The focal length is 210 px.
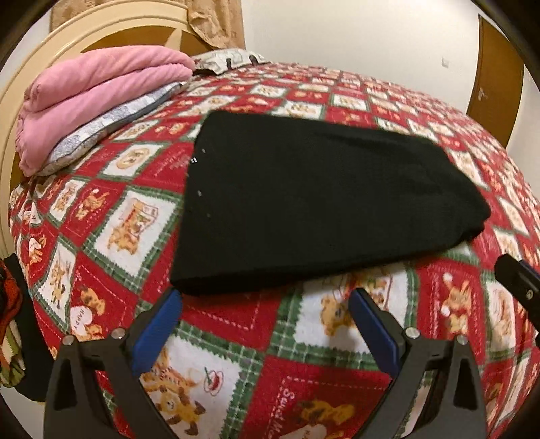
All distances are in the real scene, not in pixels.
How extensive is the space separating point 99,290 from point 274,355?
15.1 cm

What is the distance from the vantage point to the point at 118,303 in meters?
0.125

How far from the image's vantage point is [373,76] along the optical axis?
4.667 feet

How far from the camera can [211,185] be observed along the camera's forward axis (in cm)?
12.5

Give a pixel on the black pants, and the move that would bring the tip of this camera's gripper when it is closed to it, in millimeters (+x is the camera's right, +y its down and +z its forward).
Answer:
(314, 206), offset (30, -49, -10)

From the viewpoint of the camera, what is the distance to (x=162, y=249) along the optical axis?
149 millimetres

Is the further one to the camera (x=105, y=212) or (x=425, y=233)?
(x=105, y=212)

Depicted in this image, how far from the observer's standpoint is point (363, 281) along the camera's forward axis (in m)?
0.124

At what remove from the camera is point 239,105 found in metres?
0.350

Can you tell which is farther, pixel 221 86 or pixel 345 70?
pixel 345 70

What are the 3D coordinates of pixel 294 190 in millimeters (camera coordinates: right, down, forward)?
(19, -25, 127)

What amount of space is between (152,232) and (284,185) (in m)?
0.117

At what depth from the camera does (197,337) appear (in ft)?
0.368

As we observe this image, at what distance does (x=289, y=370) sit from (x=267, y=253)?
7.1 cm

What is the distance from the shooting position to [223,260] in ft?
0.332

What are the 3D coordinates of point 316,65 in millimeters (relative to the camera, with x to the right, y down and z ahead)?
(526, -1651, 1532)

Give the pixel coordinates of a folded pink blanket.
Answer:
(95, 98)

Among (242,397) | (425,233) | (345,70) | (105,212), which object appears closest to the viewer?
(242,397)

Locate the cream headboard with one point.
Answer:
(12, 107)

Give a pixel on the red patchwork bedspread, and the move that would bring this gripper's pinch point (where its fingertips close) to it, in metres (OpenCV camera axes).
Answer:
[219,314], offset (-0.027, 0.018, -0.011)

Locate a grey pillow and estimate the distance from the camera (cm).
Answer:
[111,125], 31.4 cm

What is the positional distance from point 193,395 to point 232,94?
0.538m
